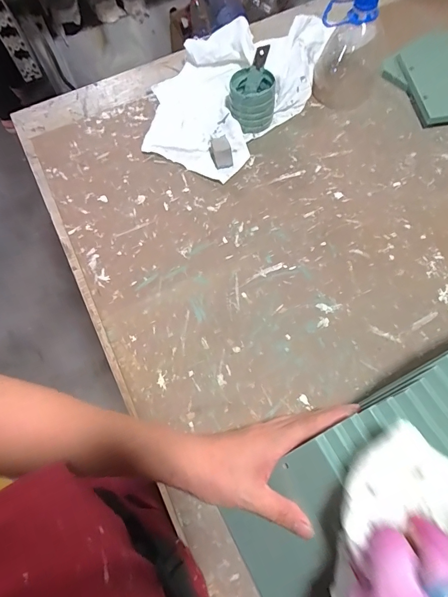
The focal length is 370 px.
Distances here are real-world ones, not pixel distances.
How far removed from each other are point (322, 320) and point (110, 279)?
10.68 inches

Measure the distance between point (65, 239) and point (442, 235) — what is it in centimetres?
50.6

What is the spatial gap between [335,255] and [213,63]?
0.401 meters

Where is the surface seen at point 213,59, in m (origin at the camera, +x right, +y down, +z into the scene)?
(-0.018, -0.399, 0.616)

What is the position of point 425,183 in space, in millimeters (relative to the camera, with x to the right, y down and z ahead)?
(285, -162, 522)

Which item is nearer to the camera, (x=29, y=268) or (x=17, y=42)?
(x=17, y=42)

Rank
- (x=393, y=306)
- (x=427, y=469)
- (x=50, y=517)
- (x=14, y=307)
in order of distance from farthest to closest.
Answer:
(x=14, y=307) > (x=393, y=306) > (x=427, y=469) > (x=50, y=517)

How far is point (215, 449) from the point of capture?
31.1 cm

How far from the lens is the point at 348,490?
24.5cm

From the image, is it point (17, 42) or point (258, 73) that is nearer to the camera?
point (258, 73)

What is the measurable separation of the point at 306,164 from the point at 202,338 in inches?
12.03

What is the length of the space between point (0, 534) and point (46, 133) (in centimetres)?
59.9

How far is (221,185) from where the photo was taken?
1.749 feet

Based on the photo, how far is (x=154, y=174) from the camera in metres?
0.546

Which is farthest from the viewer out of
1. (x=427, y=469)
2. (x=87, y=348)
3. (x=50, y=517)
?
(x=87, y=348)

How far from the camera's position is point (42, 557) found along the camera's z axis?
0.175m

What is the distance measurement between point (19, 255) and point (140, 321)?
1475 mm

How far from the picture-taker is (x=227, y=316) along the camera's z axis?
451 millimetres

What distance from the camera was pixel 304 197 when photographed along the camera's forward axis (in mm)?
521

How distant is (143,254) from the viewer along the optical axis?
494mm

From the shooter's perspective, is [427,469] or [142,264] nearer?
[427,469]

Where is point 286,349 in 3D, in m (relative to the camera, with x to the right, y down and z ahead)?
(0.073, 0.059, 0.431)

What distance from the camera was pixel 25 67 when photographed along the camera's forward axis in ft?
3.625
